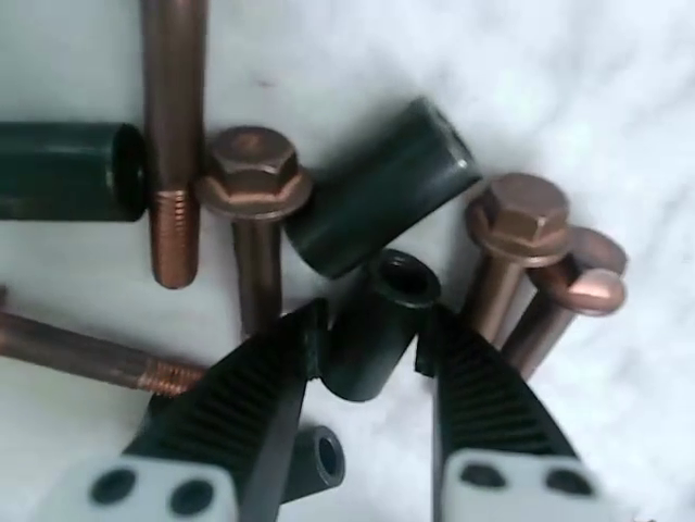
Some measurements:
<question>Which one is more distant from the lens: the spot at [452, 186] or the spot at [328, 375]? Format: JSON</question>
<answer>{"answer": "spot at [328, 375]"}</answer>
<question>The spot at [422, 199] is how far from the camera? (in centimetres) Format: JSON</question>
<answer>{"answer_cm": 9.9}</answer>
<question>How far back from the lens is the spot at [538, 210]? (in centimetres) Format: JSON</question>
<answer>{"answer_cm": 9.9}</answer>
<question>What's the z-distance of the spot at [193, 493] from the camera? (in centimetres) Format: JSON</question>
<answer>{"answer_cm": 7.5}</answer>
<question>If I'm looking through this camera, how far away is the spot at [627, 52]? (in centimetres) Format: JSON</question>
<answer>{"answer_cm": 9.6}</answer>
